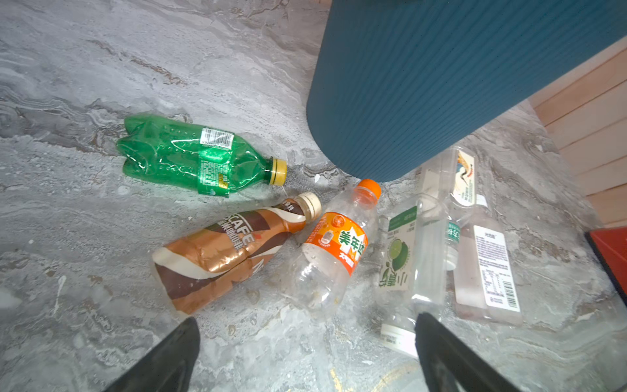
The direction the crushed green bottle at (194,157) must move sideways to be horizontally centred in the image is right.
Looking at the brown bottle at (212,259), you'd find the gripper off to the right in this shot.
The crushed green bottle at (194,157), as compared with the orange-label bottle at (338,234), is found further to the left in the image.
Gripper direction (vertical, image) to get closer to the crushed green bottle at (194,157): up.
